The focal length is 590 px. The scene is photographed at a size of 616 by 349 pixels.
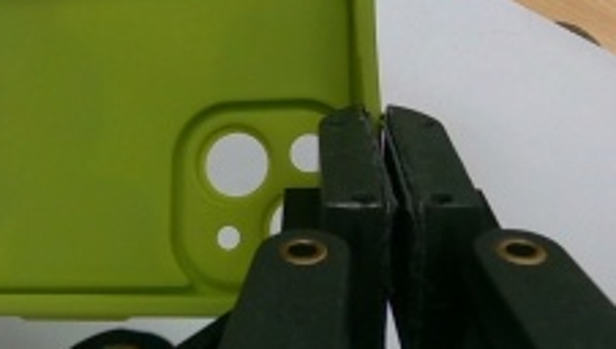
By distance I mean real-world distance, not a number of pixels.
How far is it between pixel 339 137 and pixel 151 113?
36mm

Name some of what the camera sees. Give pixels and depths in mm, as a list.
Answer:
- case [20, 121]: 105 mm

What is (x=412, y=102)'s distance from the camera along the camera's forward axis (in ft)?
1.048

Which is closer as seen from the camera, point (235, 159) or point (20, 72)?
point (20, 72)

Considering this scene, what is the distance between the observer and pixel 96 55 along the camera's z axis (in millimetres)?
105

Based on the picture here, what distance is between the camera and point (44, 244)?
0.102 metres

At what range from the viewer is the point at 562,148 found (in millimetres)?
320

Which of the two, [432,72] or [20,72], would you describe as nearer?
[20,72]

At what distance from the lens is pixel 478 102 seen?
0.327 meters

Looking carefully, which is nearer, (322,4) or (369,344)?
(369,344)

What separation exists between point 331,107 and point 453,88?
246 millimetres

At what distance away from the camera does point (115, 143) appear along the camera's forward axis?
10.2 centimetres

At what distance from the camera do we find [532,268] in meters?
0.064

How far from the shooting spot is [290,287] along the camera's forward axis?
63 mm

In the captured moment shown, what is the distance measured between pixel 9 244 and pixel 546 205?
261mm

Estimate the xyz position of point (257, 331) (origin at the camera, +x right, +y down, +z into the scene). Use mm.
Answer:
(-5, 15, 57)

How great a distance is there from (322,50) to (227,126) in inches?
0.82

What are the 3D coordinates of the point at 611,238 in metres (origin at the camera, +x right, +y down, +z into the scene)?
(0.152, 0.032, 0.295)
